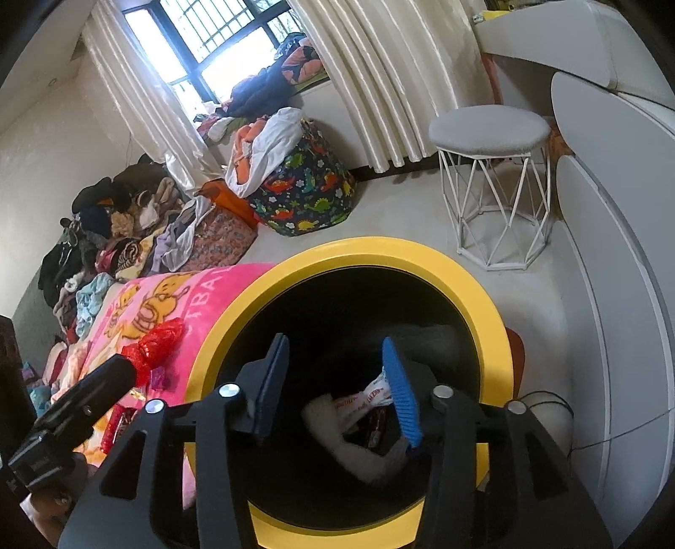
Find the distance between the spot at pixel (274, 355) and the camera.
That's 99 mm.
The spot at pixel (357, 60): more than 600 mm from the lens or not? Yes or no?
Yes
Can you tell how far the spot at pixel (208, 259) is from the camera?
The spot at pixel (208, 259) sits about 1365 mm away.
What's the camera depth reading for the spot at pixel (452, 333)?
194 mm from the camera.
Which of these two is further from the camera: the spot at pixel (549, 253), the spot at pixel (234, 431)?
The spot at pixel (549, 253) is the more distant one.
